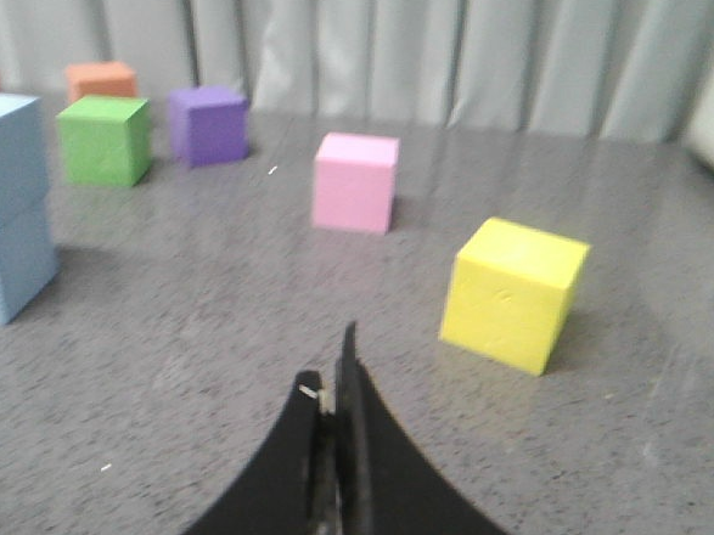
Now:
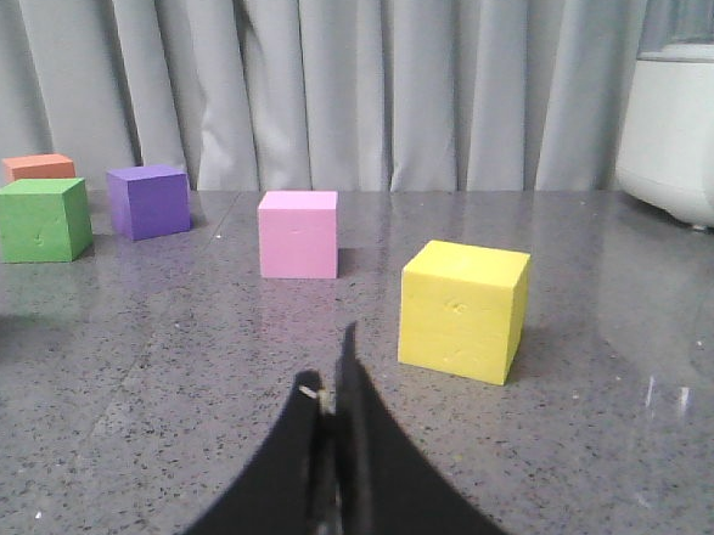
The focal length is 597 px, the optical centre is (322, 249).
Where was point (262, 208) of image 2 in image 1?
[321, 156]
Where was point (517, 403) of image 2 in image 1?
[550, 397]
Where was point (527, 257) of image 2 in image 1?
[584, 248]
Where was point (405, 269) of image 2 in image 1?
[460, 253]
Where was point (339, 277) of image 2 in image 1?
[390, 232]
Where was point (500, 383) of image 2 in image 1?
[537, 374]
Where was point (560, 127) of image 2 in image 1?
[642, 71]
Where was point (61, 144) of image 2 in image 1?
[122, 46]
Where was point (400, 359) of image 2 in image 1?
[442, 337]
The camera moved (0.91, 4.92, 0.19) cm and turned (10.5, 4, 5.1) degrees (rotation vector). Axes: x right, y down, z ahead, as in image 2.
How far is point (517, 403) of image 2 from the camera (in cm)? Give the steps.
In image 1: (550, 397)
Lens distortion: small
Corrected for the turn = (550, 397) rotated by (-10.5, -4, -5.1) degrees = (533, 494)
Parallax in y = 494 - 403 = 91 px
Pixels from centre = 494 - 249 = 245 px
Depth = (focal length * move down - pixels from centre * move ahead) / parallax = (597 * 4.92 - 245 * 0.19) / 91 = (2937.24 - 46.55) / 91 = 2890.69 / 91 = 31.8 cm
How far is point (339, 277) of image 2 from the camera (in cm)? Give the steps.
In image 1: (390, 232)
Lens distortion: small
Corrected for the turn = (390, 232) rotated by (-10.5, -4, -5.1) degrees = (352, 338)
Parallax in y = 338 - 277 = 61 px
Pixels from centre = 338 - 249 = 89 px
Depth = (focal length * move down - pixels from centre * move ahead) / parallax = (597 * 4.92 - 89 * 0.19) / 61 = (2937.24 - 16.91) / 61 = 2920.33 / 61 = 47.9 cm
